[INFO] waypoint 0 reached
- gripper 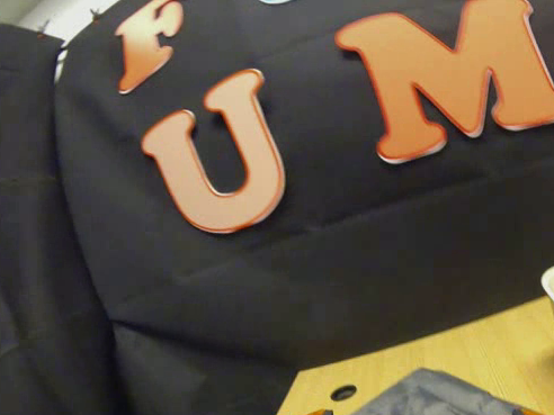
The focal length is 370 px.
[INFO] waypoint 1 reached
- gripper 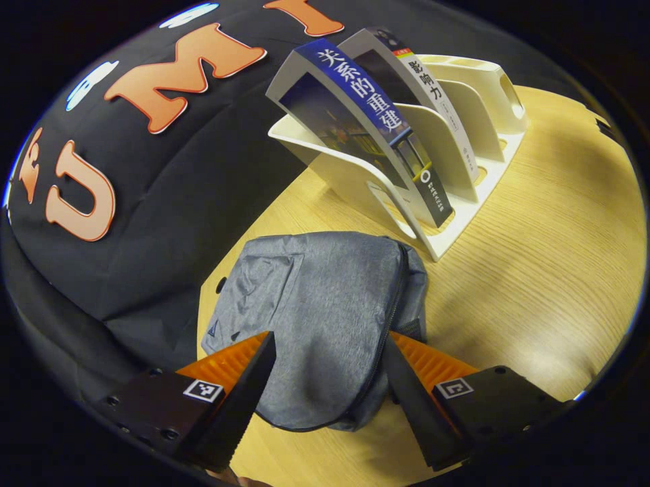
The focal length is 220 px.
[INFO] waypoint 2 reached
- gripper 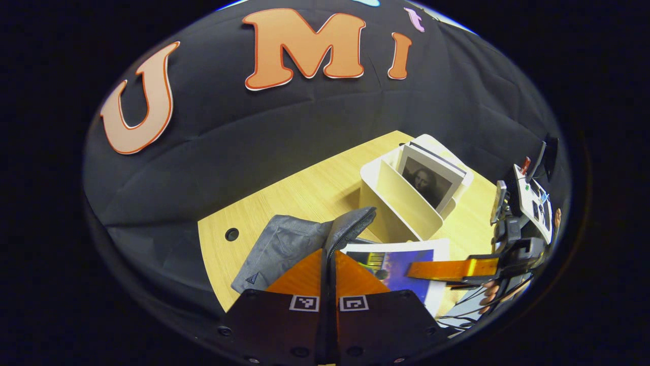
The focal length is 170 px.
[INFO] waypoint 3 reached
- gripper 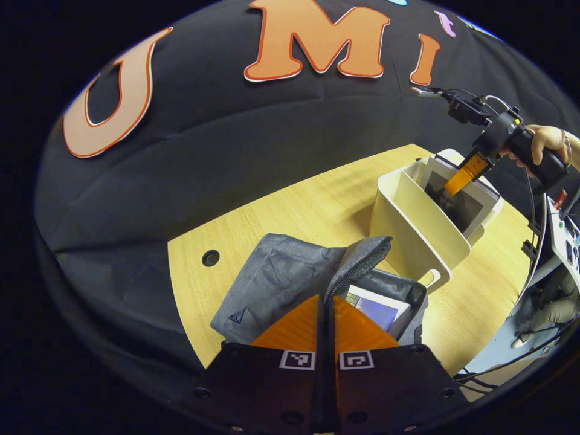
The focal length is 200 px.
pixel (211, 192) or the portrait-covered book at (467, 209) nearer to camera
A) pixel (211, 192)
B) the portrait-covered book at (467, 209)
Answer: B
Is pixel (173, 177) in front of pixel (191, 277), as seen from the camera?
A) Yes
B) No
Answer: A
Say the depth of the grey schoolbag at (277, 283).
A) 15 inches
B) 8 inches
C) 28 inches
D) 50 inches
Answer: A
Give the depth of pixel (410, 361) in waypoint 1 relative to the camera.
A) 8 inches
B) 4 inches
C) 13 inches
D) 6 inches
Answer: B
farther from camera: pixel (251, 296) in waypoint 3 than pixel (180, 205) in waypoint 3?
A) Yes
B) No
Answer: B
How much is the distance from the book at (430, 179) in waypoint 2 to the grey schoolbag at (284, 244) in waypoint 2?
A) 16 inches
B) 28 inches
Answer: A
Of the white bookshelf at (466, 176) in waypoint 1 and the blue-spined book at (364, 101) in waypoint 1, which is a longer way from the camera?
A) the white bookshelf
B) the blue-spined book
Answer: A
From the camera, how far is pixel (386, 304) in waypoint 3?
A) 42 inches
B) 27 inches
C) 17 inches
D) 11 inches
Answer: D
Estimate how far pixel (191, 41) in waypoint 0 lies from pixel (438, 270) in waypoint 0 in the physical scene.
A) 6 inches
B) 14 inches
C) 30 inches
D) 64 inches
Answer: C
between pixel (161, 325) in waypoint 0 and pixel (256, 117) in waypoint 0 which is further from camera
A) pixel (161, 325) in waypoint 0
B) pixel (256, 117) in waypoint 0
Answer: A
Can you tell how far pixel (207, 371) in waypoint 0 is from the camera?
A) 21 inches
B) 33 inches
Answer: B
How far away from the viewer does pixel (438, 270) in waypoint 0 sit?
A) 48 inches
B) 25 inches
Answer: B
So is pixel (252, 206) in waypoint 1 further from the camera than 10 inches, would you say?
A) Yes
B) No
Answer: A
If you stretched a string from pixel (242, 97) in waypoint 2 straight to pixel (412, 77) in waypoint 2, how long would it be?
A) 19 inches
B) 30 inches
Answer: B
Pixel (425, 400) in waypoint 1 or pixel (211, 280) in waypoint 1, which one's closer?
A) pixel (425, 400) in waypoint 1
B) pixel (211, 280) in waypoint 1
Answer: A
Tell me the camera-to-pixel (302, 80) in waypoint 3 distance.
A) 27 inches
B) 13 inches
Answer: B
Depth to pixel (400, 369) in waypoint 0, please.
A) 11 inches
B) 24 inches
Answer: B
